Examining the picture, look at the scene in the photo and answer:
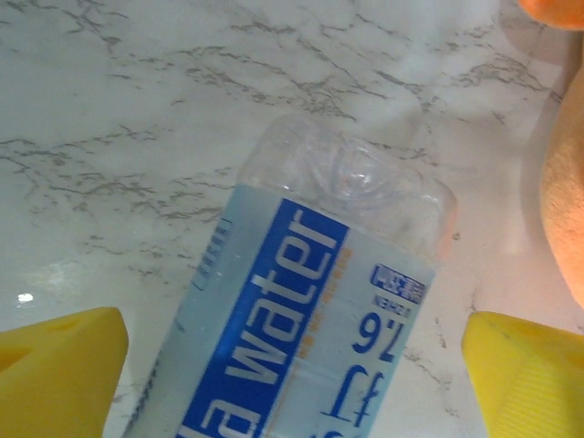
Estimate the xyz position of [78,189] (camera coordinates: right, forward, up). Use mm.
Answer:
(-72, 121, 10)

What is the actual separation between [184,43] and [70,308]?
0.101 m

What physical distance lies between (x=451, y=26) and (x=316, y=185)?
3.55 inches

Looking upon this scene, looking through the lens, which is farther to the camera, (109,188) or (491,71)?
(491,71)

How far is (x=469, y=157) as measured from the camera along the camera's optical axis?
149mm

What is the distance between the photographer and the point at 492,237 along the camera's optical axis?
149mm

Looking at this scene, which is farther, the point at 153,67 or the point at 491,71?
the point at 491,71

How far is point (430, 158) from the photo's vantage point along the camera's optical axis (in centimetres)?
14.5

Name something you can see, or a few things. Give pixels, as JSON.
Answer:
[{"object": "clear plastic bottle", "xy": [301, 338]}]

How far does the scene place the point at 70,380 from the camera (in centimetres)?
7.5

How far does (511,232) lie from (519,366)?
95 mm

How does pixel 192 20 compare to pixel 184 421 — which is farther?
pixel 192 20

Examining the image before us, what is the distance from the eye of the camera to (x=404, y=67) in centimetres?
14.4

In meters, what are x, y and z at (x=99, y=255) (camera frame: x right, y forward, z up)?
(-0.066, 0.121, -0.013)

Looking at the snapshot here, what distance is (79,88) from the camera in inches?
4.79

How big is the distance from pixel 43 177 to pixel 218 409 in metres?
0.096

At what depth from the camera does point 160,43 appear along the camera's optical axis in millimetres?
127

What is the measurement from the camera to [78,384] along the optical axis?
0.252ft
